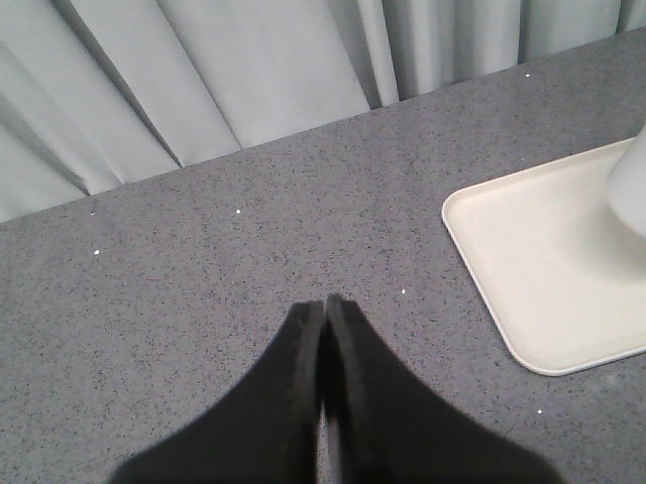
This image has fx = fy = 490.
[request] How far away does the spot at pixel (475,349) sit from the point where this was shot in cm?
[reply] Around 43.5 cm.
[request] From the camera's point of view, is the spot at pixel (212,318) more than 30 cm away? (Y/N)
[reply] Y.
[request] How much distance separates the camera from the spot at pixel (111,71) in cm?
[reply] Around 60.2 cm.
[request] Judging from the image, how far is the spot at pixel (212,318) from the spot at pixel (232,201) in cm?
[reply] Around 17.0 cm.
